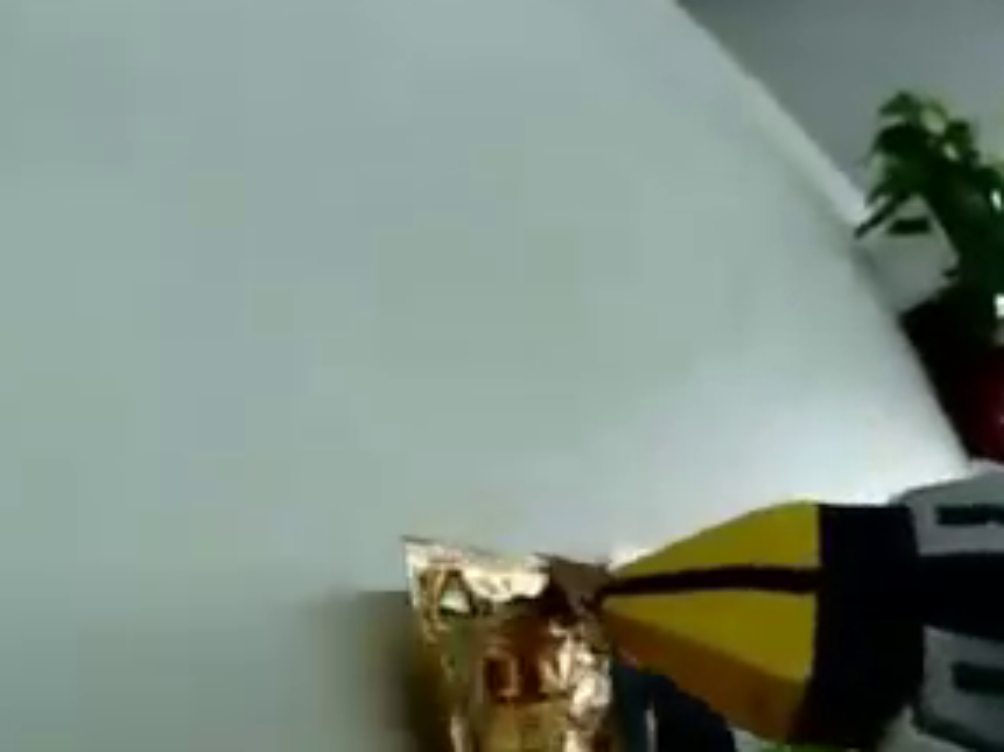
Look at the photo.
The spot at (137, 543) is 0 cm above the work surface.
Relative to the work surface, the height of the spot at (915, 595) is 7 cm.
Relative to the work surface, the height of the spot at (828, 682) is 6 cm.
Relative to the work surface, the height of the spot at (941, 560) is 8 cm.
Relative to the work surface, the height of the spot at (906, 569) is 7 cm.
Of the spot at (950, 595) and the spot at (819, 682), the spot at (819, 682) is lower.
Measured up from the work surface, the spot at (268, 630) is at 0 cm.
